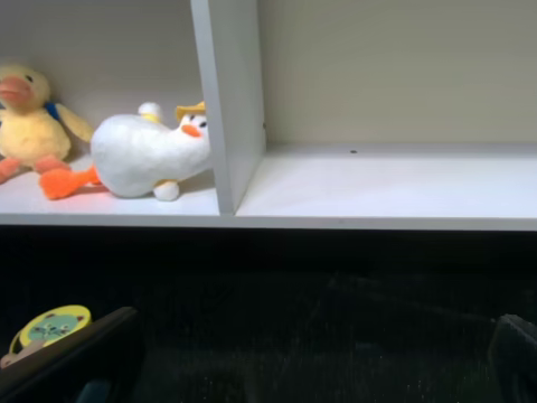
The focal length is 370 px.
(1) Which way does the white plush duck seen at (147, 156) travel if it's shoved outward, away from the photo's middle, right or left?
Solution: left
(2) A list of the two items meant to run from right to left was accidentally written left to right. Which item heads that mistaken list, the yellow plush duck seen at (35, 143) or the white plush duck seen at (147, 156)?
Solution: the yellow plush duck
